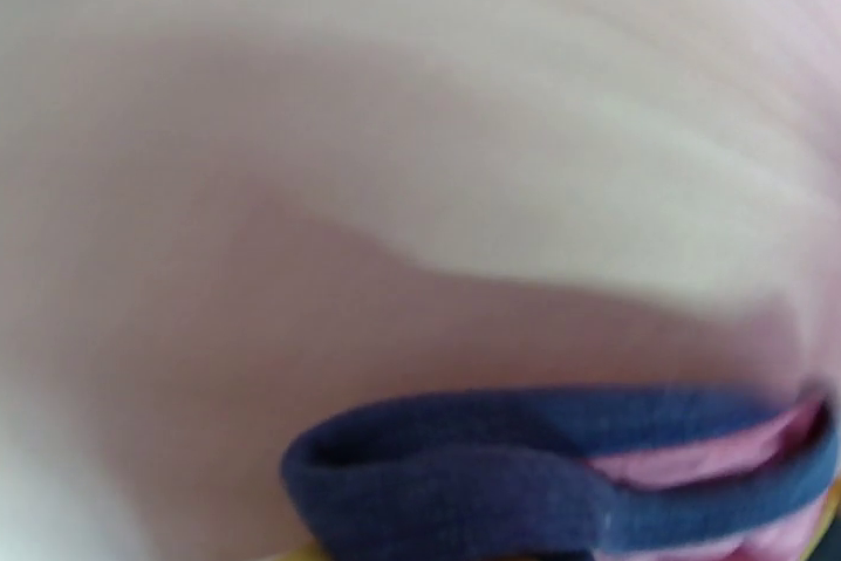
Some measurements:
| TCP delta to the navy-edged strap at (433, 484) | Right 0 centimeters, then up 3 centimeters, then back 1 centimeter |
